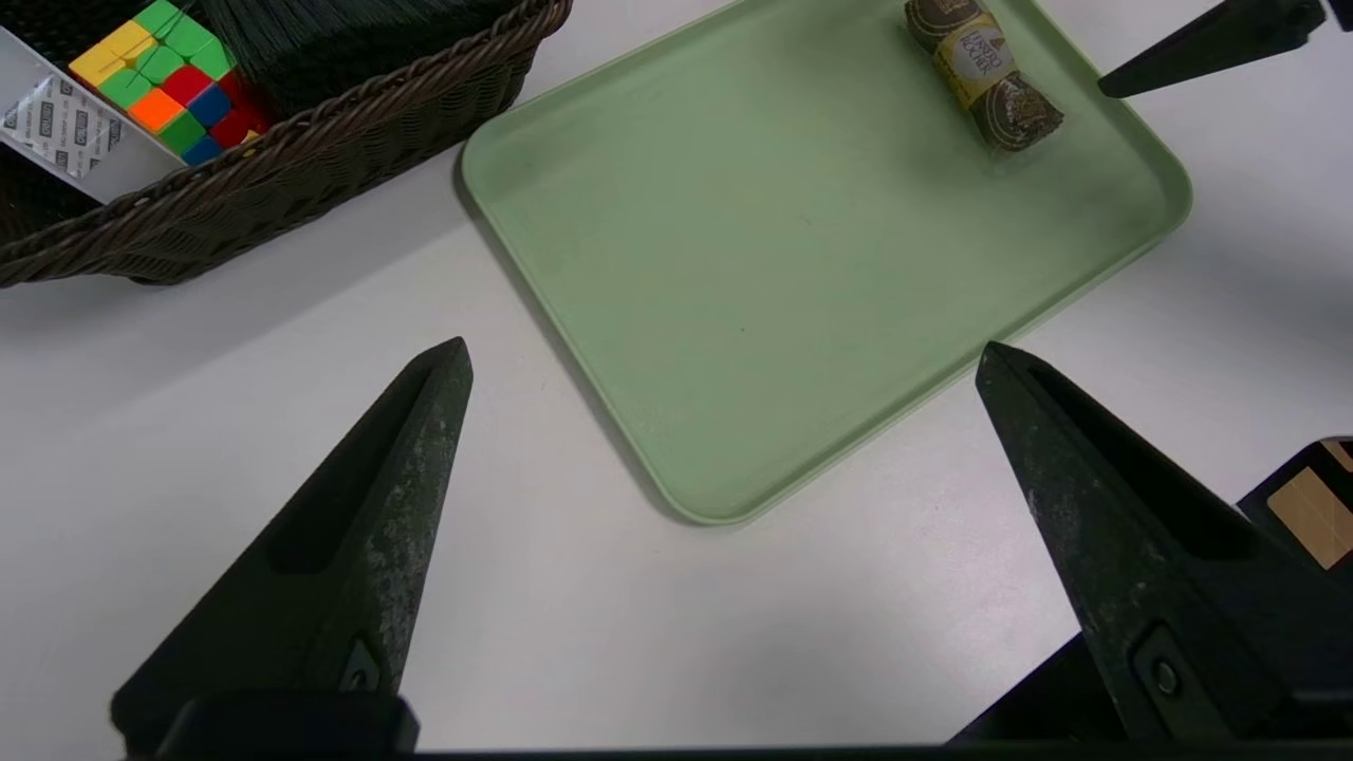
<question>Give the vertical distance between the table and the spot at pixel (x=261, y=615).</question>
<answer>28.2 cm</answer>
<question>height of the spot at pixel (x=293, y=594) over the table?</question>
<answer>28.0 cm</answer>
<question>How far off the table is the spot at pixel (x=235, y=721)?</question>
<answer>29.2 cm</answer>
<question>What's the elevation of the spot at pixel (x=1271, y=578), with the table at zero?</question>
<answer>28.5 cm</answer>
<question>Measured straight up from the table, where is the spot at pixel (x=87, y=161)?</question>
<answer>9.8 cm</answer>
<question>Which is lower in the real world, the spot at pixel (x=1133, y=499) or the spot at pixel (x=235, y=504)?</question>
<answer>The spot at pixel (x=235, y=504)</answer>
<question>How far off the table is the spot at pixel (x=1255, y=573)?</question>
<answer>28.4 cm</answer>
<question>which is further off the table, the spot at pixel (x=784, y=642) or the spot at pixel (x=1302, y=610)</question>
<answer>The spot at pixel (x=1302, y=610)</answer>
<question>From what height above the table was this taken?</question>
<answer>35.7 cm</answer>
